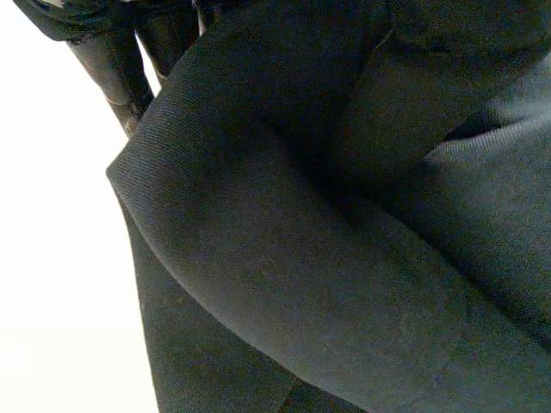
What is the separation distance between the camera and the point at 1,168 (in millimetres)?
601

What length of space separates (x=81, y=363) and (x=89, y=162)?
0.375 meters

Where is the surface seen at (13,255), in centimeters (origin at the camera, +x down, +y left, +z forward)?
(7.9, 45.6, 58.0)

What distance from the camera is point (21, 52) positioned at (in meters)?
0.661

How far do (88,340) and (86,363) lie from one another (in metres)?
0.039

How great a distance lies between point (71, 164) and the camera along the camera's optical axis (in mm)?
654

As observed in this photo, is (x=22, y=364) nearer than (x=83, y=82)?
Yes

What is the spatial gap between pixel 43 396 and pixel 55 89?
1.853ft

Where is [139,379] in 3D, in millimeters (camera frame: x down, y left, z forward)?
(316, 252, 620)

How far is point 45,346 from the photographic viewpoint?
0.570 m

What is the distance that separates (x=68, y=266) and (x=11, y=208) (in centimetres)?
14.0

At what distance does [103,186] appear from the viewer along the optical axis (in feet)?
2.201

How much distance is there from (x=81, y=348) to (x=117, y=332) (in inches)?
2.42

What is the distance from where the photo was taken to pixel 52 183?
632 mm

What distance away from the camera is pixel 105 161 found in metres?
0.684

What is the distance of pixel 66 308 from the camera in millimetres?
596

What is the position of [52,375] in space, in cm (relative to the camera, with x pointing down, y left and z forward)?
(28.1, 37.9, 56.5)

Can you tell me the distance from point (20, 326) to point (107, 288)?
14.0cm

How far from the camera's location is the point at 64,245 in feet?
2.023
